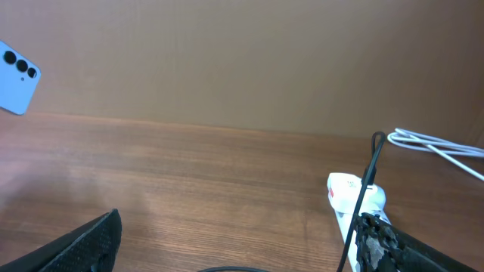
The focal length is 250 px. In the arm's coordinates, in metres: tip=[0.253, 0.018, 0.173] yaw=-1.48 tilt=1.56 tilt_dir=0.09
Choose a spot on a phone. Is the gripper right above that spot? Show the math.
Phone: at (19, 71)
Spot straight below the gripper: below the picture
Error right in the picture ≈ -0.264 m
Error up in the picture ≈ 0.222 m
Picture right, in the arm's axes = (cos(yaw), sin(yaw)) = (cos(-1.48), sin(-1.48)) = (0.091, -0.996)
Picture up, in the arm's axes = (-sin(yaw), cos(yaw)) = (0.996, 0.091)
Move = error right * picture right + error up * picture up = -0.264 * (0.091, -0.996) + 0.222 * (0.996, 0.091) = (0.197, 0.283) m
Goal = tip + move = (0.253, 0.018) + (0.197, 0.283) = (0.450, 0.301) m
Length of the move = sqrt(0.197^2 + 0.283^2) = 0.345 m
Lined up (within 0.02 m)? 0.345 >= 0.02, so no
